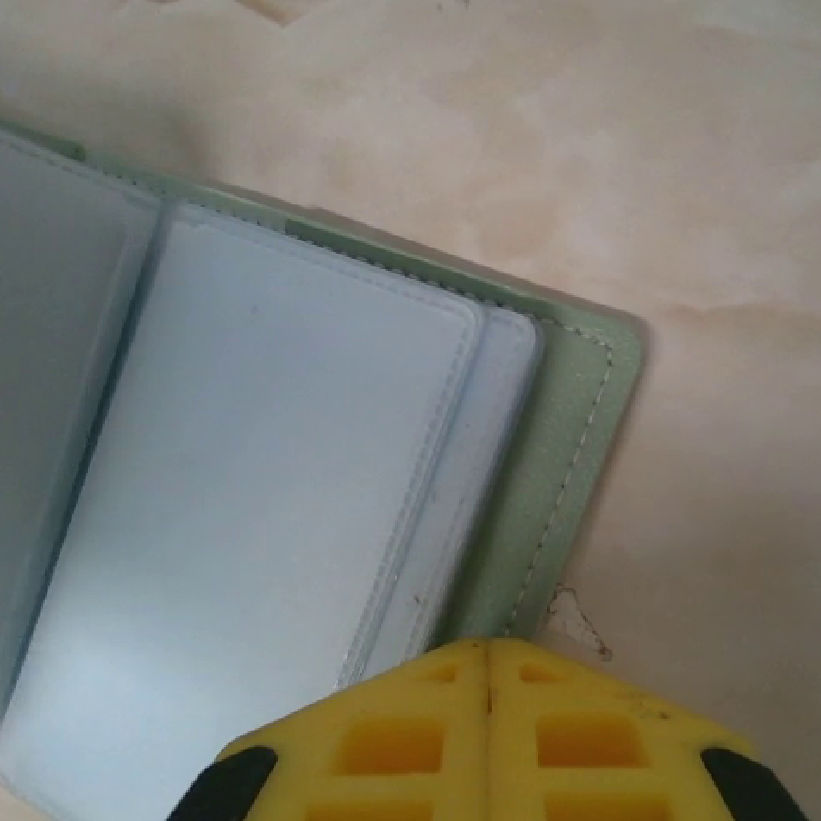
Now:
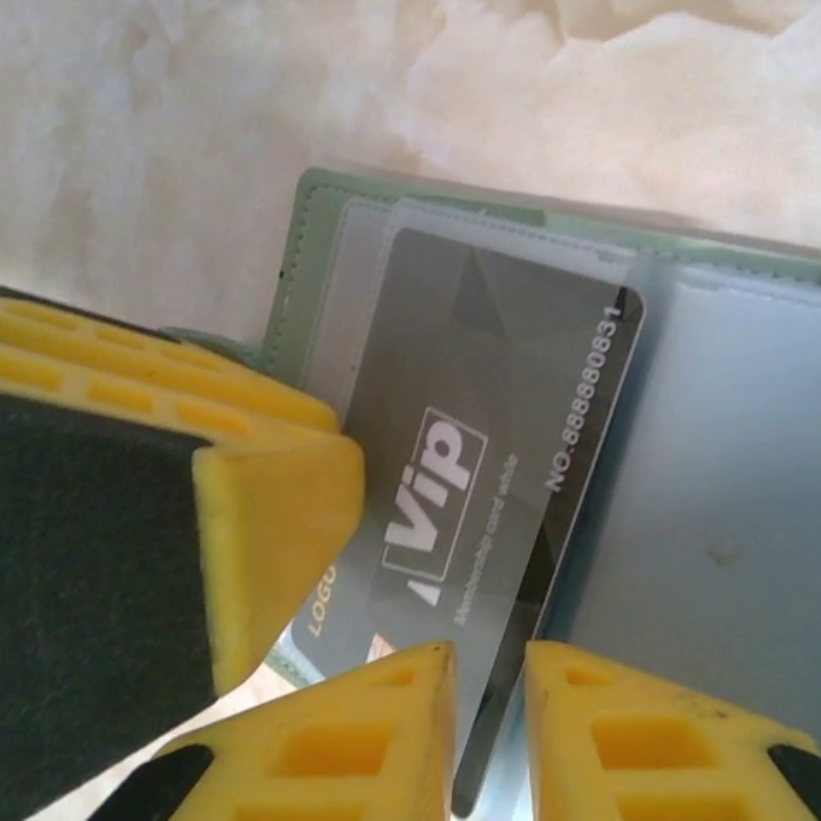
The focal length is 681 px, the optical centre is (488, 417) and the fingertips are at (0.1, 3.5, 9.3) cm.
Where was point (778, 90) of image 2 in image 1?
[282, 70]
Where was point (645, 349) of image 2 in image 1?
[138, 277]
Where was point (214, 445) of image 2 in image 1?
out of view
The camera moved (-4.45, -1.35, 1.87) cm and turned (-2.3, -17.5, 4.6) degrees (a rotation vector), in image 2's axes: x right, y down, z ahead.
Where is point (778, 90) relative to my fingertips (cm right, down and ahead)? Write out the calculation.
Match in image 1: (282, 70)
Lens distortion: small
Corrected for the turn = (282, 70) rotated by (2.3, 17.5, -4.6) degrees = (467, 62)
Disparity in x = 467 - 778 = -311 px
Pixels from centre = 467 - 488 = -21 px
Depth = (focal length * move right - pixels from centre * move ahead) / disparity = (681 * (-4.45) - (-21) * 1.87) / (-311) = (-3030.45 - (-39.27)) / (-311) = -2991.18 / (-311) = 9.6 cm
Right of the camera = (x - centre x) * depth / focal length = (778 - 488) * 9.6 / 681 = 4.1 cm
Down from the camera = (y - centre y) * depth / focal length = (90 - 417) * 9.6 / 681 = -4.6 cm
Offset = (right, down, depth) - fingertips = (4.1, -4.6, 9.6) - (0.1, 3.5, 9.3) = (4.0, -8.1, 0.3) cm
Would closing now pinch that exact spot? no
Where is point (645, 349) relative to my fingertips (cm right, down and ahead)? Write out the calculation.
Match in image 1: (138, 277)
Lens distortion: small
Corrected for the turn = (138, 277) rotated by (2.3, 17.5, -4.6) degrees = (360, 282)
Disparity in x = 360 - 645 = -285 px
Pixels from centre = 360 - 488 = -128 px
Depth = (focal length * move right - pixels from centre * move ahead) / disparity = (681 * (-4.45) - (-128) * 1.87) / (-285) = (-3030.45 - (-239.36)) / (-285) = -2791.09 / (-285) = 9.8 cm
Right of the camera = (x - centre x) * depth / focal length = (645 - 488) * 9.8 / 681 = 2.3 cm
Down from the camera = (y - centre y) * depth / focal length = (349 - 417) * 9.8 / 681 = -1.0 cm
Offset = (right, down, depth) - fingertips = (2.3, -1.0, 9.8) - (0.1, 3.5, 9.3) = (2.2, -4.5, 0.5) cm
Would closing now pinch that exact spot? no
